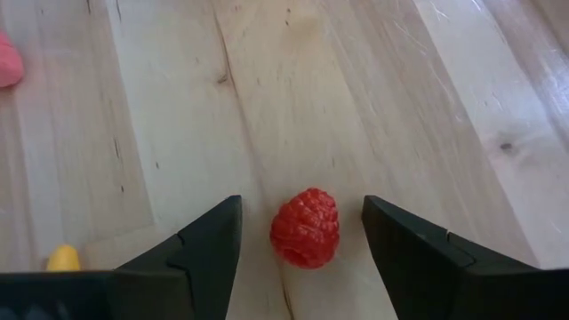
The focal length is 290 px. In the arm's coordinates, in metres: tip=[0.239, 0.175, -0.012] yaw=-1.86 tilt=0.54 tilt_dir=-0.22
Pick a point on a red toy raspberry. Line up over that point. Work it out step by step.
Red toy raspberry: at (304, 228)
Going straight down, the gripper lands at: (310, 208)
Offset right in the image ~ -0.002 m
Offset up in the image ~ -0.007 m
Image right, in the arm's axes = (cos(yaw), sin(yaw)) = (cos(-1.86), sin(-1.86)) = (-0.285, -0.958)
Image up, in the arm's axes = (-sin(yaw), cos(yaw)) = (0.958, -0.285)
Move = offset right * image right + offset up * image up = -0.002 * (-0.285, -0.958) + (-0.007) * (0.958, -0.285) = (-0.006, 0.004) m
Goal = tip + move = (0.239, 0.175) + (-0.006, 0.004) = (0.233, 0.179) m
Distance to move = sqrt((-0.006)**2 + 0.004**2) = 0.007 m
Lined up already (within 0.02 m)? 0.007 < 0.02, so yes
